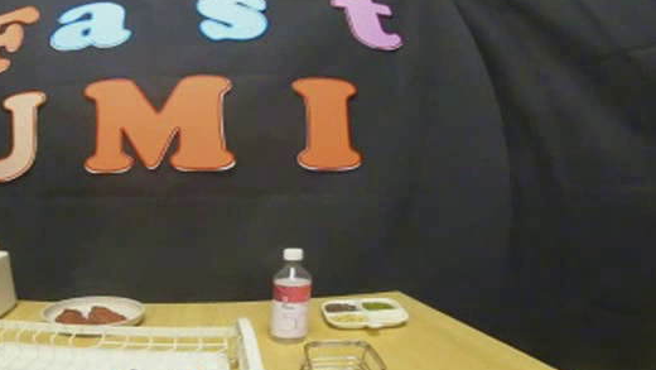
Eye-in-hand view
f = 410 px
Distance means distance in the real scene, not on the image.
Measure the straight-line distance from point (326, 286) to point (174, 200). Answer in a sentence.
In the real scene, point (326, 286) and point (174, 200) are separated by 397 mm, point to point.
How far is point (328, 179) located from point (485, 145)? Answer in a sentence.
The direct distance between point (328, 179) and point (485, 145) works out to 463 mm.
In this picture, how far from the camera is point (326, 286)? Answer in a sentence.
Relative to the camera, point (326, 286) sits at a depth of 904 mm.
What's the range from the camera to point (174, 200)? Answer in a sentence.
Measured from the camera, point (174, 200) is 820 mm away.
Nearer to camera: point (497, 268), or point (318, 303)? Answer in a sentence.
Of point (318, 303) and point (497, 268), the one nearer the lens is point (318, 303).
How far is point (485, 145) from me, looking through this camera? Answer in a sentence.
The range from the camera to point (485, 145) is 1051 mm.
